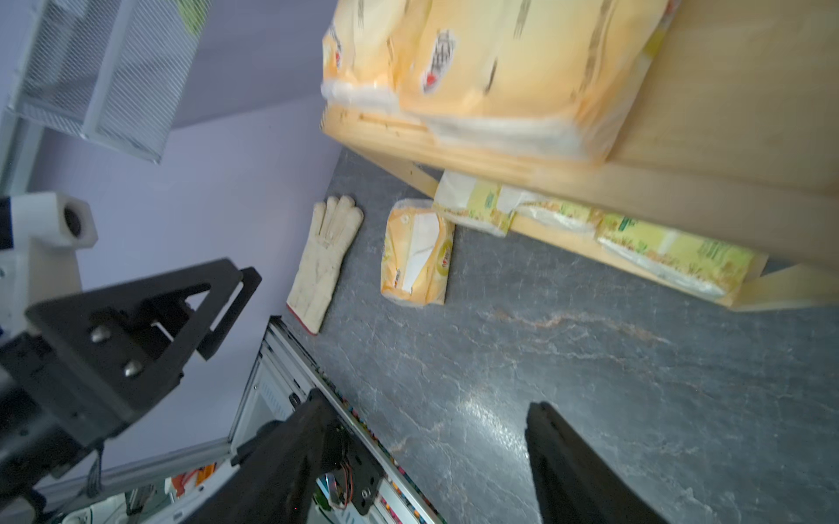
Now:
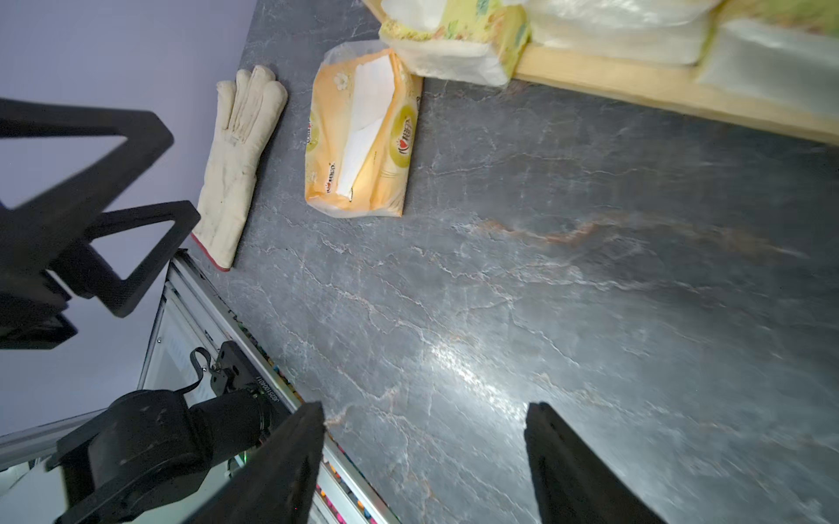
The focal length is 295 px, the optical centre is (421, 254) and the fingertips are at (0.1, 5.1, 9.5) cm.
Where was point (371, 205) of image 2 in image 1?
[426, 300]
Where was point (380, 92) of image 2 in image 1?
[430, 232]
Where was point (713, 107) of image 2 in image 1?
[610, 262]
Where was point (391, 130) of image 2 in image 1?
[438, 255]
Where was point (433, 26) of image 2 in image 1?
[462, 207]
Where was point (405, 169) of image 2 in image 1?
[446, 276]
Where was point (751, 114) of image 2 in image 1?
[628, 268]
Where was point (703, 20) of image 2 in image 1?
[591, 232]
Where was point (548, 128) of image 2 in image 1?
[532, 257]
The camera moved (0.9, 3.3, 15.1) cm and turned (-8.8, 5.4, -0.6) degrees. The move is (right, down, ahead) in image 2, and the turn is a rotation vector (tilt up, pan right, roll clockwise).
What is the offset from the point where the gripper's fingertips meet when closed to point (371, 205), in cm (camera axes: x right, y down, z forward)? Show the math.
In image 1: (426, 300)
Lens distortion: small, but non-square pixels can throw off triangulation
Depth by eye ≈ 23.6 cm
Right of the camera ≈ -3.9 cm
Down from the camera ≈ -3.7 cm
From the fingertips = (right, down, depth) − fingertips = (-3.9, -3.7, 23.6) − (0.1, 5.1, 9.5) = (-4.0, -8.8, 14.1) cm
Between the fingers? no
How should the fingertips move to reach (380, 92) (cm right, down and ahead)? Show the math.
In image 1: (430, 232)
Lens distortion: small, but non-square pixels can throw off triangulation
Depth by eye ≈ 23.6 cm
Right of the camera ≈ -3.3 cm
Down from the camera ≈ -12.1 cm
From the fingertips = (right, down, depth) − fingertips = (-3.3, -12.1, 23.6) − (0.1, 5.1, 9.5) = (-3.4, -17.2, 14.1) cm
Between the fingers? no
